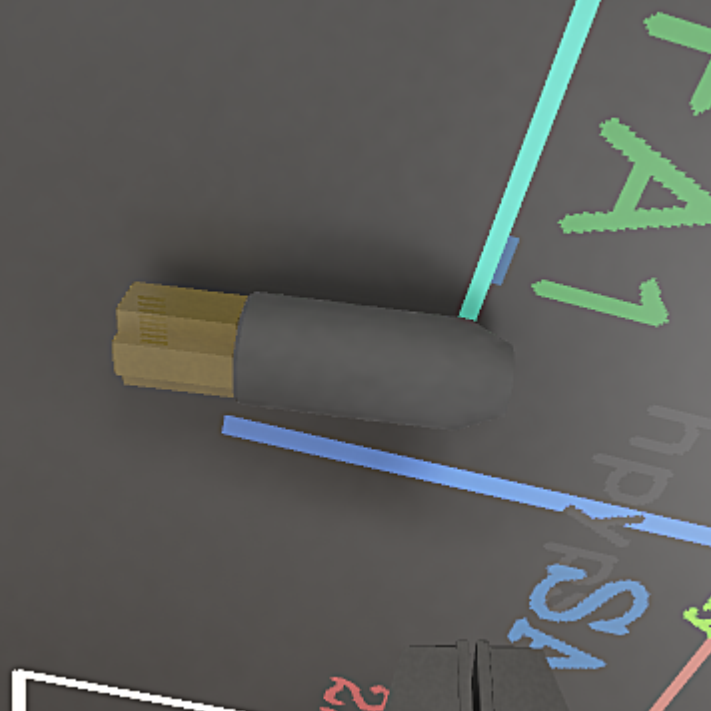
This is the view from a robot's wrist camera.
Gripper needs to go left or right to reach the plug? left
What is the Euclidean distance from the gripper fingertips to the spot at pixel [132, 538] (cm)? 6 centimeters
